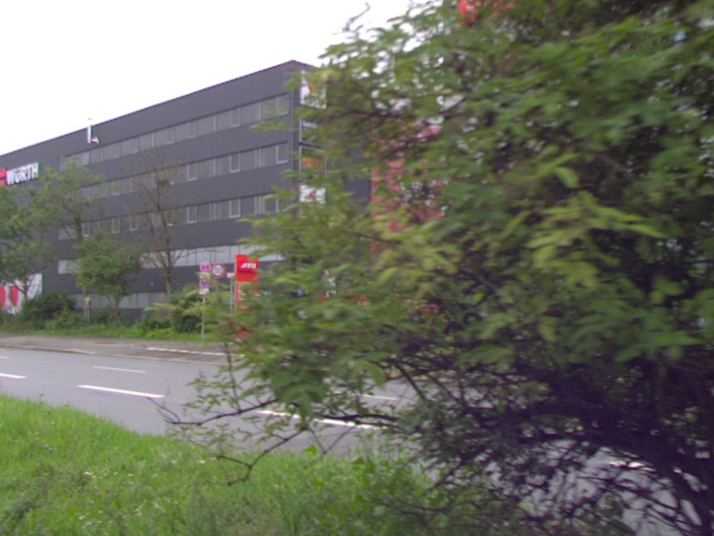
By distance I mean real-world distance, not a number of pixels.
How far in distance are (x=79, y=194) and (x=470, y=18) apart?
43.9 metres

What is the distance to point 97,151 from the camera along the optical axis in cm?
4928

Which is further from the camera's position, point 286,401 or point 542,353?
point 542,353

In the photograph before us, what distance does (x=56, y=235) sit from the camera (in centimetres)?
5313

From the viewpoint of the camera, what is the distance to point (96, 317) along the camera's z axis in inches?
1702

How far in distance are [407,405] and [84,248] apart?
3326 centimetres

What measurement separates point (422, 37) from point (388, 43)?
80 millimetres

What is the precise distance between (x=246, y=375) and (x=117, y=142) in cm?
3308

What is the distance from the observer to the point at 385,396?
13.3 meters

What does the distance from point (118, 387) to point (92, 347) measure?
16424mm

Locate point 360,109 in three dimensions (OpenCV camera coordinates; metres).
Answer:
(0.02, -0.55, 2.85)

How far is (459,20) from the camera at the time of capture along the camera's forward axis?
202 centimetres

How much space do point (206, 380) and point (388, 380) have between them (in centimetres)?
384

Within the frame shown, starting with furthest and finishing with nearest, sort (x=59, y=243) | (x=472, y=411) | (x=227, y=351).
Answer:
(x=59, y=243)
(x=227, y=351)
(x=472, y=411)

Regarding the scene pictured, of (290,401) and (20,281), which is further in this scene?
(20,281)

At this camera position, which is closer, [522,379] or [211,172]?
[522,379]

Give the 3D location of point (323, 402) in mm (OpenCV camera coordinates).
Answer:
(-520, 2047, 12308)

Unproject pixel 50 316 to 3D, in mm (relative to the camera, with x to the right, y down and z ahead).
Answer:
(-18448, 2880, 48507)

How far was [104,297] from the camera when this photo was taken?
48.5 metres

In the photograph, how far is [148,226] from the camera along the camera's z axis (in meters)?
44.7

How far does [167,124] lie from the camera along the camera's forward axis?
144ft

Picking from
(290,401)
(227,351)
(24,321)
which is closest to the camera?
(290,401)

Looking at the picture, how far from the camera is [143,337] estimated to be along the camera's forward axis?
115ft
